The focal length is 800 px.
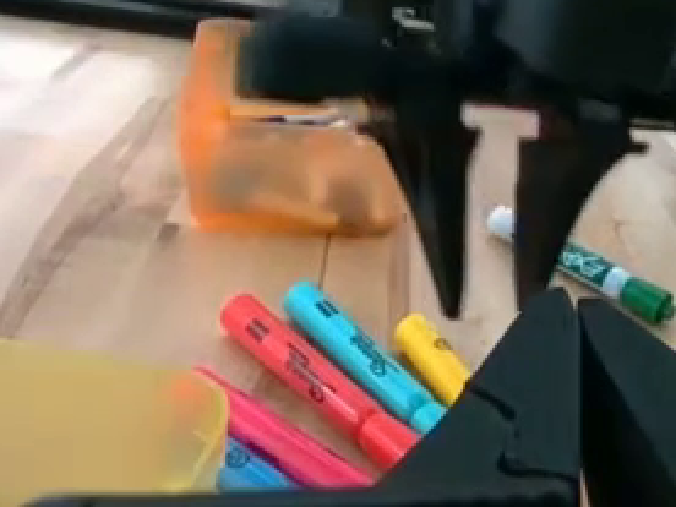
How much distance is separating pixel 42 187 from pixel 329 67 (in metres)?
0.28

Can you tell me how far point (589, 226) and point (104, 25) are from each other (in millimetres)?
465

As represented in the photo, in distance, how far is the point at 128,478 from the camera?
27.1cm

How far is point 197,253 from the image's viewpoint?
433 millimetres

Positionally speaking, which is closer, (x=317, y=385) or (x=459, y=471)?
(x=459, y=471)

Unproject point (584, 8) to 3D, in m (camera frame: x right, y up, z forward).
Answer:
(0.070, 0.070, 0.213)

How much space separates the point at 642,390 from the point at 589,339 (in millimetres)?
14

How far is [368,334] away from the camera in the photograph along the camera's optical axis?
363mm

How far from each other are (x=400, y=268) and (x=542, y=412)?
0.37 metres

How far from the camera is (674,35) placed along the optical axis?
0.22 meters

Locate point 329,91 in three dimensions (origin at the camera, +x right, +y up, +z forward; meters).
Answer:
(-0.002, 0.050, 0.249)

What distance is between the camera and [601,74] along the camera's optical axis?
0.735ft

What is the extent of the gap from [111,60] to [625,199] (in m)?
0.41

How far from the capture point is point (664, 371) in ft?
0.25

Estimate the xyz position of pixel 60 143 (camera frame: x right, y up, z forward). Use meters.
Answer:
(-0.164, 0.069, 0.525)

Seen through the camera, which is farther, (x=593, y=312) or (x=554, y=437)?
(x=593, y=312)

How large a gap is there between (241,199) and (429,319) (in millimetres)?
124

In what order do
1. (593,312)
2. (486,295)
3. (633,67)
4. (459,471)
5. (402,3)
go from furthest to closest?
(402,3)
(486,295)
(633,67)
(593,312)
(459,471)

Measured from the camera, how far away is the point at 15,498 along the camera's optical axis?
279mm

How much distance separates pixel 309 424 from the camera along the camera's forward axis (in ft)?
1.09

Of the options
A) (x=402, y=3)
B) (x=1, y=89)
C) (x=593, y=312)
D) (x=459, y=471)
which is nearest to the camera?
(x=459, y=471)

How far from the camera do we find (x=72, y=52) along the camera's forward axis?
666mm

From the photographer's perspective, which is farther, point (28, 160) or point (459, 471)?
point (28, 160)
